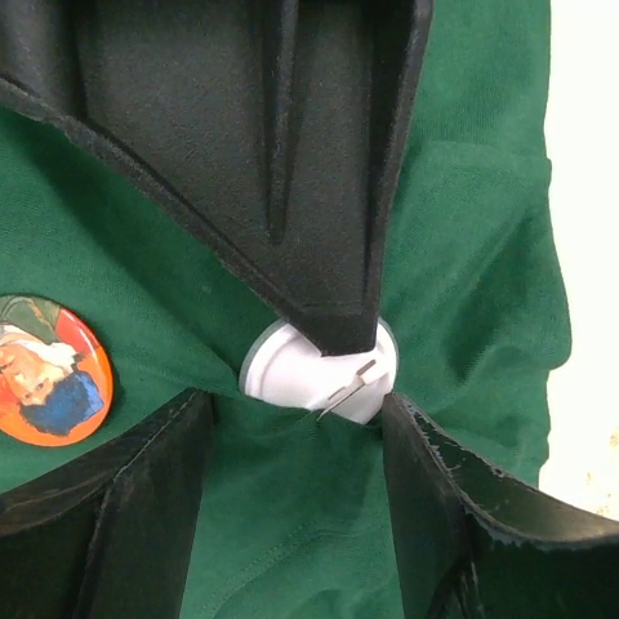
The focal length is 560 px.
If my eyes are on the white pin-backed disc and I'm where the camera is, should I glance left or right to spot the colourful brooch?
left
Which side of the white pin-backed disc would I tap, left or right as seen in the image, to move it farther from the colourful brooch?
left
